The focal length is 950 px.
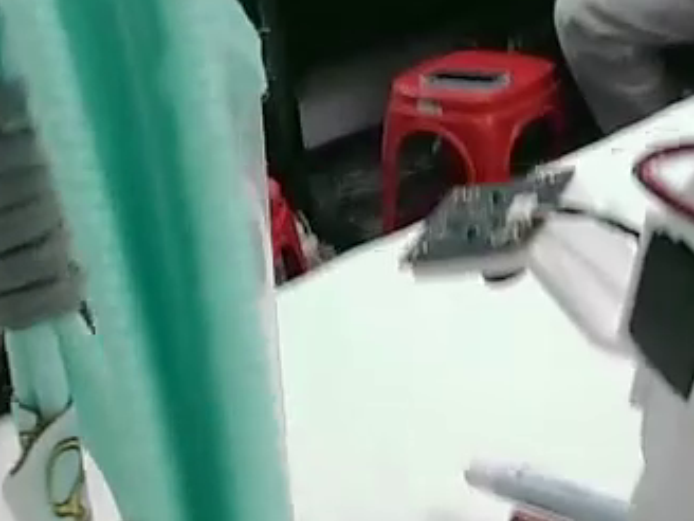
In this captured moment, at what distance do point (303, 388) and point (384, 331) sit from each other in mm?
64

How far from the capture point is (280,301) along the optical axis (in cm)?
55.3

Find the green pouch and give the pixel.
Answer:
(136, 145)

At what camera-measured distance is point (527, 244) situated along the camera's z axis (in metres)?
0.290

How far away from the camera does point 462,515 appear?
1.230 feet

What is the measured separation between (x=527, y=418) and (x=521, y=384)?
0.089 ft

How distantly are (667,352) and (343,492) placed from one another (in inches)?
7.31

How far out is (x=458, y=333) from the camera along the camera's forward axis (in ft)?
1.643

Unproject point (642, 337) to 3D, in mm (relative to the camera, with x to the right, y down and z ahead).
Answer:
(73, 20, 246)

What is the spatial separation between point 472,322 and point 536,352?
0.044 meters

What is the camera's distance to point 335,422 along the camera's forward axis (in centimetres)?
43.9

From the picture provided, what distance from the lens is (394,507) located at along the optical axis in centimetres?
38.2

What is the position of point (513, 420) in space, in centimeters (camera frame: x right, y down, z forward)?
(7.3, 7.1, 42.8)

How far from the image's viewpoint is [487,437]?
41.9 cm

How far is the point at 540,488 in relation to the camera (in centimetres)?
34.5
